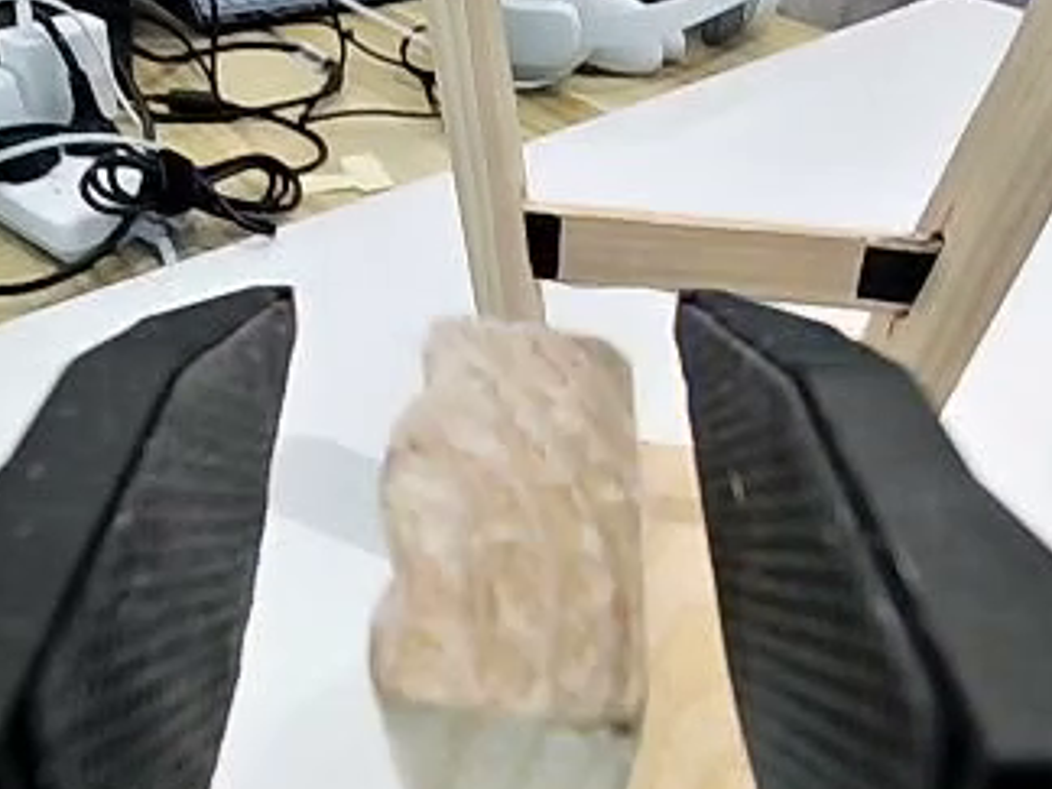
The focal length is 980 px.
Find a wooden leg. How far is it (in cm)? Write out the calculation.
Pixel: (511, 621)
Endpoints: (375, 681), (644, 681)
Apparent size = 644 − 375 = 269 px
Physical size ≈ 2.2 cm
Distance = focal length × physical size / apparent size = 980 × 2.2 / 269 = 8.0 cm
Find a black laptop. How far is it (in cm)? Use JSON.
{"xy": [202, 1], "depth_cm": 83.8}
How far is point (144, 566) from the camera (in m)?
0.066
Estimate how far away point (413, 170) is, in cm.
65.1
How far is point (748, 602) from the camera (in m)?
0.081
